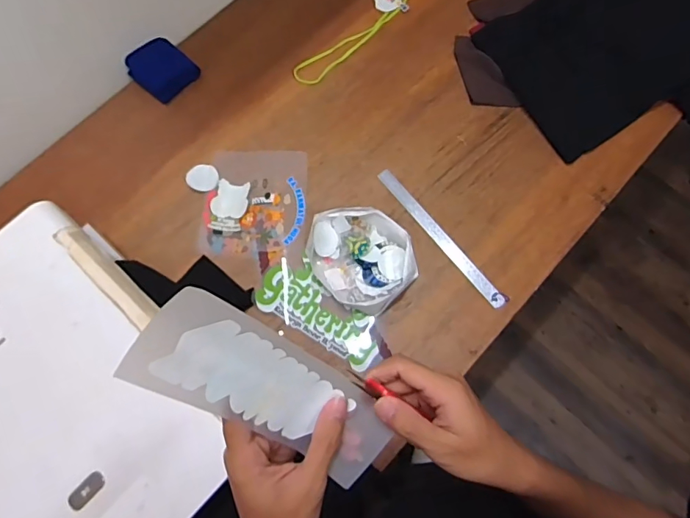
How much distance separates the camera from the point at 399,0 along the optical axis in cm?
104.8

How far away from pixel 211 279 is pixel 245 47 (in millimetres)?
520

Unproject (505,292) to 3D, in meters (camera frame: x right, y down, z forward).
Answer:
(0.284, 0.059, 0.823)

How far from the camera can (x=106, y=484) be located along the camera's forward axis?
605 millimetres

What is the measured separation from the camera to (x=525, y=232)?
2.819ft

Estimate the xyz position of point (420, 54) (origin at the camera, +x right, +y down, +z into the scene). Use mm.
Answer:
(162, -435, 998)

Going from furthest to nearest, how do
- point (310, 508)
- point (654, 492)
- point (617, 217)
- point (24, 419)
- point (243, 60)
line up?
point (617, 217) > point (654, 492) > point (243, 60) > point (24, 419) > point (310, 508)

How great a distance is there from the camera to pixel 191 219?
0.909 meters

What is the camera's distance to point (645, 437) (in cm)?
144.8

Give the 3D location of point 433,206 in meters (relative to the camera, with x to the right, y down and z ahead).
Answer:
(0.170, -0.100, 0.889)

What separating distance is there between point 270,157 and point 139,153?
0.896ft

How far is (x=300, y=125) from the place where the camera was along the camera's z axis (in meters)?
0.960

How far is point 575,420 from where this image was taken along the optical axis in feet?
4.831

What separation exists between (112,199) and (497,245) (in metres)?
0.746

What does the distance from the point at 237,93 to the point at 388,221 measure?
43.3 centimetres

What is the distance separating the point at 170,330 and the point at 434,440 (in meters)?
0.199

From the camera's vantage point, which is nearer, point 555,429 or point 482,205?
point 482,205

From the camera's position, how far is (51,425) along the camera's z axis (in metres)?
0.618

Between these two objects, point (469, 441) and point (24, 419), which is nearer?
point (469, 441)

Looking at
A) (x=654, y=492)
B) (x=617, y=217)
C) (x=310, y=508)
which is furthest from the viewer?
(x=617, y=217)

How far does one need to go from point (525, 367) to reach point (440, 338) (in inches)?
33.73

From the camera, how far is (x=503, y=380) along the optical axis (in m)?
1.490

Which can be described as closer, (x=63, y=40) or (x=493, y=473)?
(x=493, y=473)
